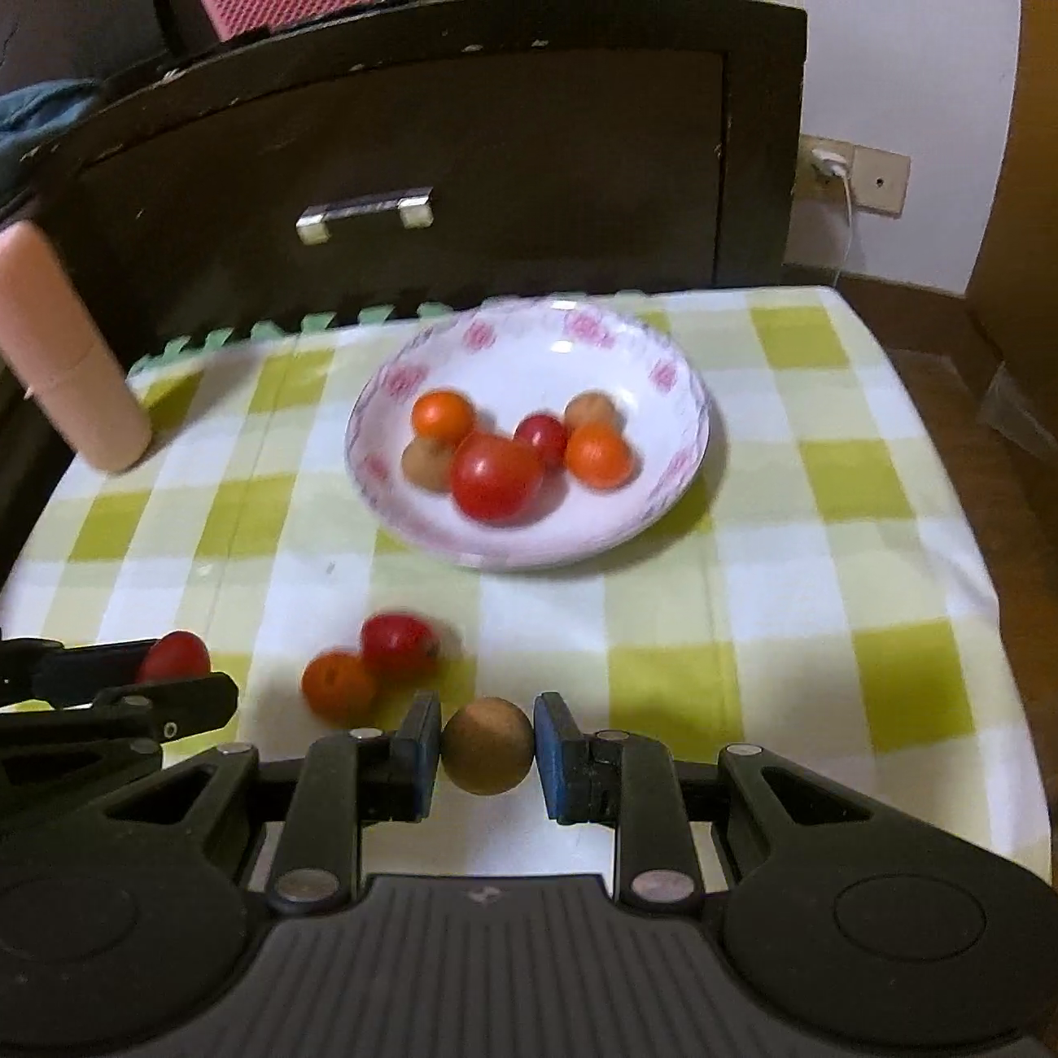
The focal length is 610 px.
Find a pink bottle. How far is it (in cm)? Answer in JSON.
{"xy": [56, 351], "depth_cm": 27.7}
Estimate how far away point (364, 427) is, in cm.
30.9
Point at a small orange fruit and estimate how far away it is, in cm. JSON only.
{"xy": [338, 686], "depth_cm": 24.1}
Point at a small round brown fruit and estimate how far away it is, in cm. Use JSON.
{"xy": [487, 745], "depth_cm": 13.2}
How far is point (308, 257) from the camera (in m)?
0.379
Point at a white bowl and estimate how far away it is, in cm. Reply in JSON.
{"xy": [642, 359], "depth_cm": 31.0}
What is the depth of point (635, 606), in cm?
26.2
